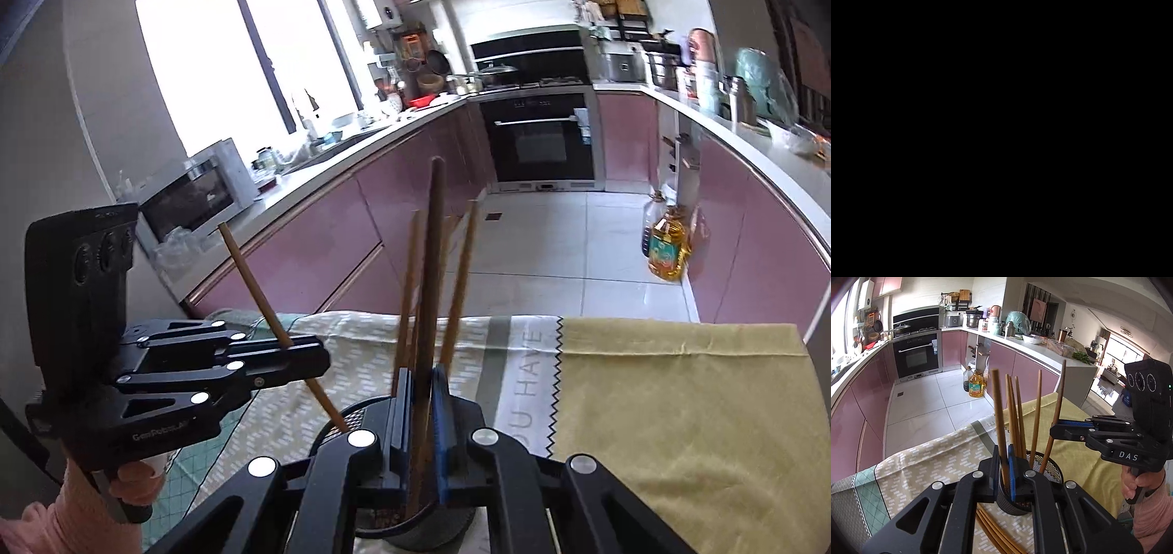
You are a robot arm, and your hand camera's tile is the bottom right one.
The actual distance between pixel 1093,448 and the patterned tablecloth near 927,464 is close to 28 centimetres.
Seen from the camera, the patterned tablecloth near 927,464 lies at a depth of 22 centimetres.
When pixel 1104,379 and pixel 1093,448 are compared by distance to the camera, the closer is pixel 1093,448.
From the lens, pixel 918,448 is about 23 centimetres away.
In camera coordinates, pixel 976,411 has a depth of 145 centimetres.
